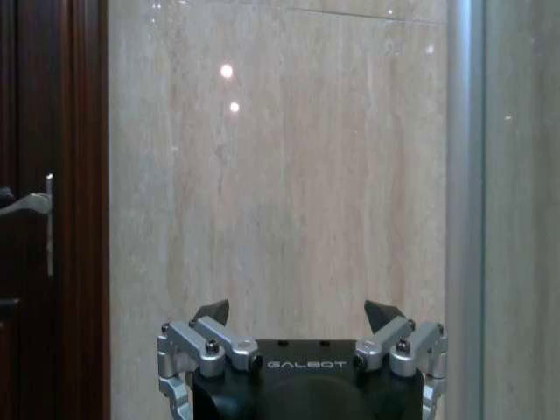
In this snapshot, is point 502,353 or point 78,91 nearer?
point 78,91

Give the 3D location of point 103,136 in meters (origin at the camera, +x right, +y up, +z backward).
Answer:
(-0.234, 0.079, -0.368)

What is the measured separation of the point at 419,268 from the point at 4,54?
0.715 meters

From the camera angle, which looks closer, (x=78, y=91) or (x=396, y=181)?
(x=78, y=91)

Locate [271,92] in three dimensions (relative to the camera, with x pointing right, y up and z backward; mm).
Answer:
(-14, 136, -411)

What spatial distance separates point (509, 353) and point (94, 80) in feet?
2.250

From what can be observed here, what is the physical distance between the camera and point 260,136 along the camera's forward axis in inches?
16.13

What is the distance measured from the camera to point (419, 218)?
0.439 m

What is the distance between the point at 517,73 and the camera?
439mm

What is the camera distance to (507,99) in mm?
435

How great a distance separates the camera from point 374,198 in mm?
430

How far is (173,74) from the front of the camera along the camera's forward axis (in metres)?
0.395

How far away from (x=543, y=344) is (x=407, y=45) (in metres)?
0.432

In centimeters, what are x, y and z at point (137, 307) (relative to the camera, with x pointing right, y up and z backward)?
(-20.0, -9.5, -39.1)

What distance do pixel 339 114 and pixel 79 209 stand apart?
1.220ft

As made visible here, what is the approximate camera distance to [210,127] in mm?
401

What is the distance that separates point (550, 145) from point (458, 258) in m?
0.224

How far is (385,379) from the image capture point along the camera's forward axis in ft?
0.392

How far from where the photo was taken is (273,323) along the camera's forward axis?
413mm

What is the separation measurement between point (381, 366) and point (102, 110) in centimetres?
39.9

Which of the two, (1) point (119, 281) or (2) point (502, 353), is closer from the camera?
(1) point (119, 281)
